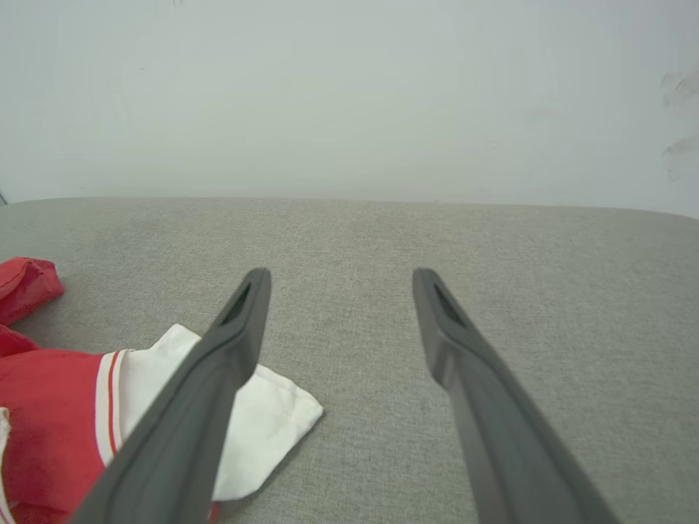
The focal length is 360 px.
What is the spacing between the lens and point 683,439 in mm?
203

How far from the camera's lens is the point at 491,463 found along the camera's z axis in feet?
0.20

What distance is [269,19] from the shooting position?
508 mm

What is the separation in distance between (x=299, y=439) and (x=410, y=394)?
0.08 metres

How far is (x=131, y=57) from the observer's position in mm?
573

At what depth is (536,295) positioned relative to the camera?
0.30m

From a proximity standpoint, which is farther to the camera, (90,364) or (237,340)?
(90,364)

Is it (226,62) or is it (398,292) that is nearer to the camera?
(398,292)

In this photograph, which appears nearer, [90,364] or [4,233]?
[90,364]

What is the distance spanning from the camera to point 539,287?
0.31m

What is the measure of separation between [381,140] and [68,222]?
483 millimetres

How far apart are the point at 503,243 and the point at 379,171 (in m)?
0.31

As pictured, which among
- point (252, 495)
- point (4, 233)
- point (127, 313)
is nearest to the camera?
point (252, 495)

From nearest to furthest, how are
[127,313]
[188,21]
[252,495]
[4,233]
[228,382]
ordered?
[228,382], [252,495], [127,313], [4,233], [188,21]

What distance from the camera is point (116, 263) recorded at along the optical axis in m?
0.37

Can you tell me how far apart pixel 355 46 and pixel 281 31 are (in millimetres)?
114

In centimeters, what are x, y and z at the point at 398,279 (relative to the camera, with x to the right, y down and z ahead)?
(4.4, 1.6, 32.1)

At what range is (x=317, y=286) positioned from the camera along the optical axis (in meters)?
0.32

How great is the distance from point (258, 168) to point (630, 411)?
2.031 ft

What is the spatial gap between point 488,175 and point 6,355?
0.64 metres

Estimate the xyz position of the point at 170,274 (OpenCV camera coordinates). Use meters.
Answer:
(-0.178, 0.012, 0.346)

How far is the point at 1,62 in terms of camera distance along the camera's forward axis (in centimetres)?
61.4

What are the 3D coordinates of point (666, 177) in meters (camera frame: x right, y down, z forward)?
(0.490, -0.130, 0.545)
